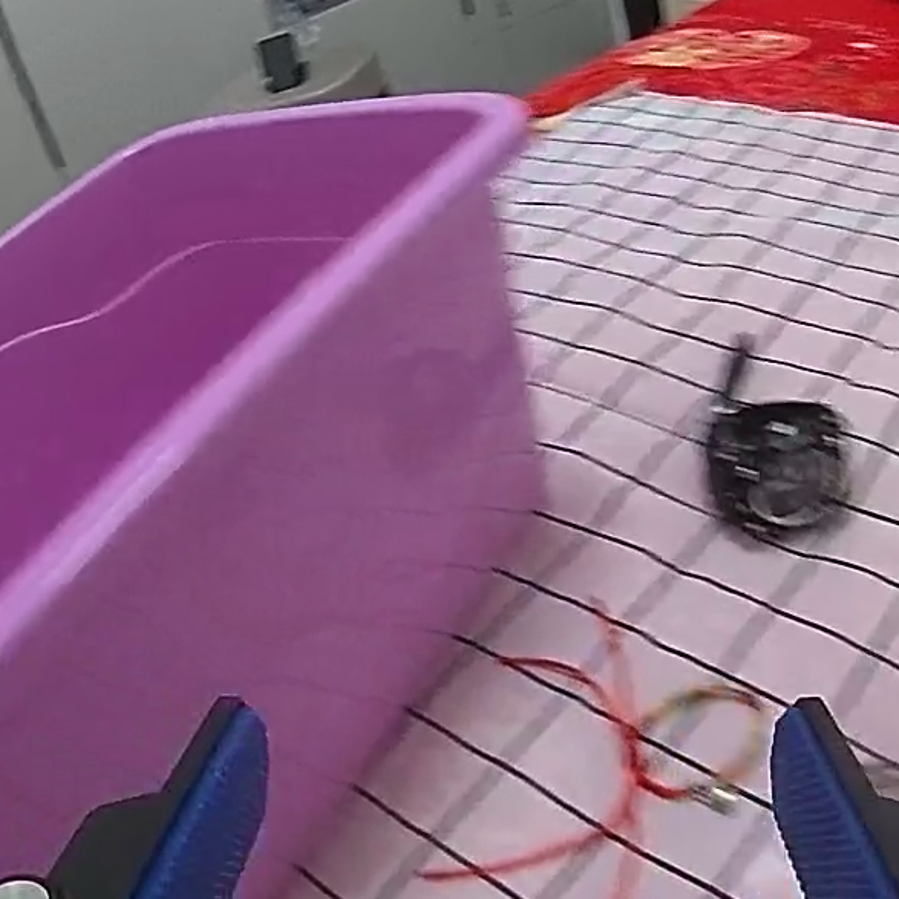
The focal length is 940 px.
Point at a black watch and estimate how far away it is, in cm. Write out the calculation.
Location: (775, 460)
Endpoints: (703, 439), (850, 443)
Apparent span = √((850 − 703)² + (443 − 439)²) = 147 px
Actual span ≈ 6.5 cm
Distance = focal length × actual span ÷ apparent span = 940 × 6.5 ÷ 147 = 41.6 cm
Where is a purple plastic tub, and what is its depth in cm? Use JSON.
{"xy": [239, 437], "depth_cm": 23.0}
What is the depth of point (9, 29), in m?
1.241
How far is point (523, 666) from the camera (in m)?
0.375
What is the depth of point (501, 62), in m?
2.067
